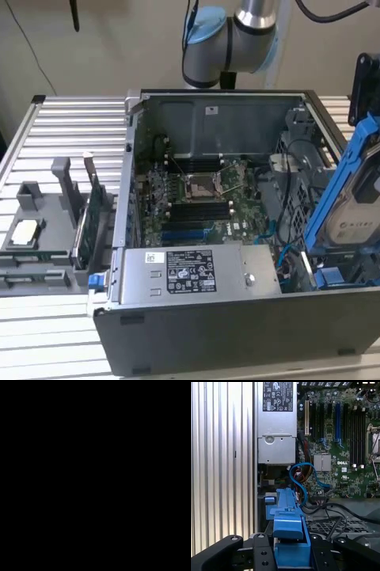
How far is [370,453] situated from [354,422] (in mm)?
91

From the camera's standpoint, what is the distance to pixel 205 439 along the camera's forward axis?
1.333 ft

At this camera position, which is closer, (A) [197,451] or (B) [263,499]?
(B) [263,499]

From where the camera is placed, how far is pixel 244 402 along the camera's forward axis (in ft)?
1.357

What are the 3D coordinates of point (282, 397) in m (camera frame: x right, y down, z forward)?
(-0.005, -0.129, 0.258)

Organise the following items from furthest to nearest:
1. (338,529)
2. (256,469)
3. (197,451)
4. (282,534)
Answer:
(197,451)
(338,529)
(256,469)
(282,534)

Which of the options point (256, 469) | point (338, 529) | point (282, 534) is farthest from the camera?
point (338, 529)

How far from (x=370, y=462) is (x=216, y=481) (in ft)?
1.353

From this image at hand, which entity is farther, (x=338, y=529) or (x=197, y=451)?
(x=197, y=451)

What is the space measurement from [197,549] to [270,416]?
1.301ft

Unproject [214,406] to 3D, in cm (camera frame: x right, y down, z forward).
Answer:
(-19.1, -18.7, 40.5)

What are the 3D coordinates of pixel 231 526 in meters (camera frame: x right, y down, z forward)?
(-0.148, 0.138, 0.412)

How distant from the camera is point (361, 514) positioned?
43.8cm

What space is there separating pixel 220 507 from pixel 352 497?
0.355 meters

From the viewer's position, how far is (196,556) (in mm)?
86

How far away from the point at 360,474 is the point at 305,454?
17.9 centimetres

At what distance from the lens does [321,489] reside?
41.6 cm

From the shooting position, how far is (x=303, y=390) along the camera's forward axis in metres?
0.399

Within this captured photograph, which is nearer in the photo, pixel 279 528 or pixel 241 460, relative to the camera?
pixel 279 528

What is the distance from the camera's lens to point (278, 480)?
344 mm

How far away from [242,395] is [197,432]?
0.520ft

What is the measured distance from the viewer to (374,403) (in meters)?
0.420

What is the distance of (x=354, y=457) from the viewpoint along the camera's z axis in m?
0.418
